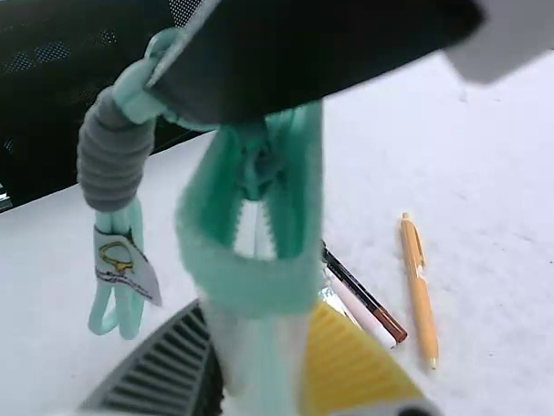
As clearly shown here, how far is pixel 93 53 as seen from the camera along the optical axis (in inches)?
19.84

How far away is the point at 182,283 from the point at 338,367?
26.1cm

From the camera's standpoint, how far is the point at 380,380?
9.2 cm

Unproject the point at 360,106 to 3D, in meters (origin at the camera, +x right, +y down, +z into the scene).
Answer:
(0.111, -0.133, 0.544)

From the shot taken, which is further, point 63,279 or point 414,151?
point 414,151

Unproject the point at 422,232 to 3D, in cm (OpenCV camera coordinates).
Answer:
(12.4, 2.1, 35.3)

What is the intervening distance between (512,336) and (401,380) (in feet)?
0.728

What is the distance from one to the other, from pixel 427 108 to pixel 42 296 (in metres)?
0.466

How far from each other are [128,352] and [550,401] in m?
0.270

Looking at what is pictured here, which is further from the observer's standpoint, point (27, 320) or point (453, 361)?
point (27, 320)

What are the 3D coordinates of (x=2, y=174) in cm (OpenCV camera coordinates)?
(-39.8, -4.9, 59.8)

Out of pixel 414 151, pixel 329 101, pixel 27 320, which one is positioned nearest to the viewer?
pixel 27 320

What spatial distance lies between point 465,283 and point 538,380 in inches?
3.09

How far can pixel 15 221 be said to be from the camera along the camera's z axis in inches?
17.27

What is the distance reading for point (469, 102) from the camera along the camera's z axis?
515 mm

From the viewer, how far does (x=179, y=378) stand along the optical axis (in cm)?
9.2

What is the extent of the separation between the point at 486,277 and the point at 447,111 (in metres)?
0.265

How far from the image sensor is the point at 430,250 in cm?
33.6

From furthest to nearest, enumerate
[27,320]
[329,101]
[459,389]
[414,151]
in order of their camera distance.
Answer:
1. [329,101]
2. [414,151]
3. [27,320]
4. [459,389]

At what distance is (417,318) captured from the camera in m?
0.285

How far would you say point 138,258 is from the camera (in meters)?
0.197

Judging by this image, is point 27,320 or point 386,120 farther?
point 386,120

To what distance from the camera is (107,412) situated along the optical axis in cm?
8.2
